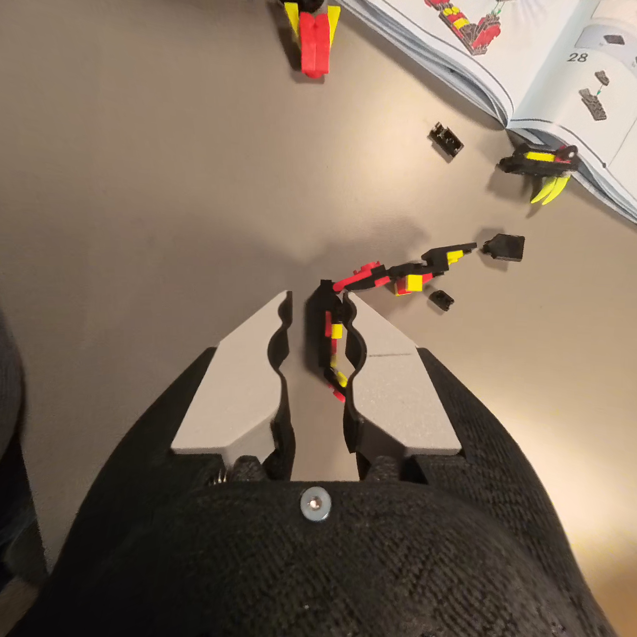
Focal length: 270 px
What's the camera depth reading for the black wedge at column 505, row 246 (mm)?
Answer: 166 mm.
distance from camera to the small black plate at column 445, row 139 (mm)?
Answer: 164 mm.
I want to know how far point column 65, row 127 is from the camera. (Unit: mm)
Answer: 143 mm.
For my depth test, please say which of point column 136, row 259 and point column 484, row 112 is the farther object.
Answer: Point column 484, row 112.
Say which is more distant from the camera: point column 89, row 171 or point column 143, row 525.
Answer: Point column 89, row 171.
